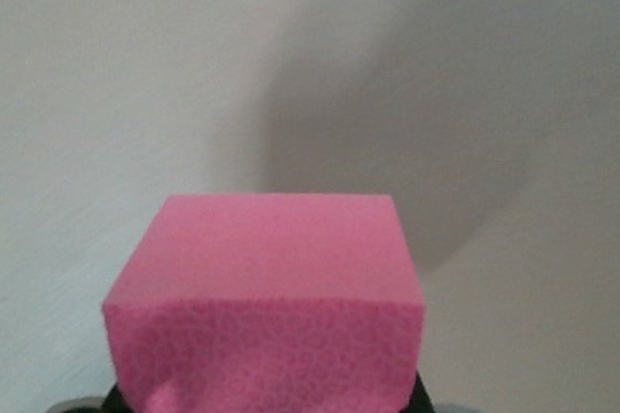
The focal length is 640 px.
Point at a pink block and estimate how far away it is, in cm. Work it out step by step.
Pixel: (265, 313)
Endpoints: (115, 365), (416, 365)
Size in pixels = 416 − 115 = 301 px
Actual size ≈ 5.9 cm
Depth = focal length × actual size ÷ size in pixels = 640 × 5.9 ÷ 301 = 12.5 cm
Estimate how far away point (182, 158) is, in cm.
21.7
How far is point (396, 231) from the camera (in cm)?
14.6
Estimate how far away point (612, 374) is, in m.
0.228
